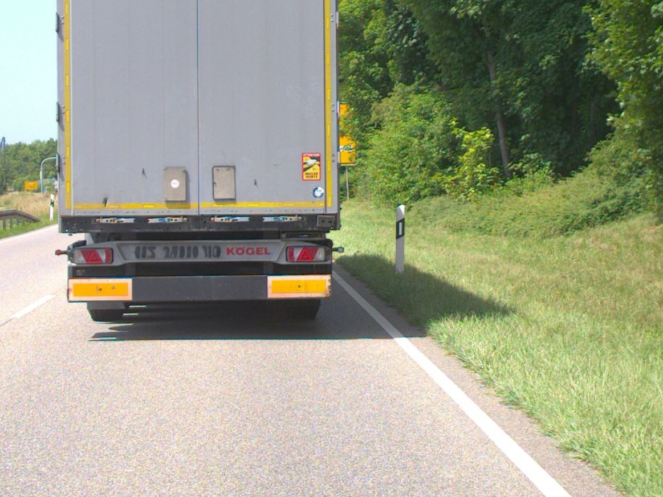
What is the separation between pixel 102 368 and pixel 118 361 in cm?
71

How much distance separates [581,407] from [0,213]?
45.5 metres

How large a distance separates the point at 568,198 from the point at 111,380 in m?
29.7

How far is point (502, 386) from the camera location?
45.9 feet

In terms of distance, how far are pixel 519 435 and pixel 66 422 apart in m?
2.75

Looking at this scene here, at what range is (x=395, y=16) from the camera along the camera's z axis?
72062 mm

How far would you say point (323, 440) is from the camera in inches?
442

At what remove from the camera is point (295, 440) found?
36.7 ft

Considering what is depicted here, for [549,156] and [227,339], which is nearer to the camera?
[227,339]

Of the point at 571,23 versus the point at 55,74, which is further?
the point at 571,23

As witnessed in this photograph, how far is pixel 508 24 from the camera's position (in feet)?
170

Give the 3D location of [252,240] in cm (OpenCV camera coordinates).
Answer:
(-82, -8, 2050)

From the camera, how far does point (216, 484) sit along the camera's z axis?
9.62m

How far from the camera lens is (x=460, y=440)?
11.3 metres

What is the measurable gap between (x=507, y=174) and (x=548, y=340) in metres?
35.9

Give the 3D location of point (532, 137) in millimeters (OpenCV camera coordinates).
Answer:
(5559, -3057, 54370)

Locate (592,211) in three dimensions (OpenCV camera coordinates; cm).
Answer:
(539, -76, 4060)

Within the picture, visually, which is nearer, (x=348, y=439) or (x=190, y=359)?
(x=348, y=439)

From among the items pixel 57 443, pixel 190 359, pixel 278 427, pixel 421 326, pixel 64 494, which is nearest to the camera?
pixel 64 494

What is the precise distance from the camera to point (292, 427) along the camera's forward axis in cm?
1185

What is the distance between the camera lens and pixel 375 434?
11.6 metres

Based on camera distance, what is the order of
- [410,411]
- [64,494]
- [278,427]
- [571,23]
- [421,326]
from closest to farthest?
[64,494]
[278,427]
[410,411]
[421,326]
[571,23]

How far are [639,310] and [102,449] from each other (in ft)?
39.8
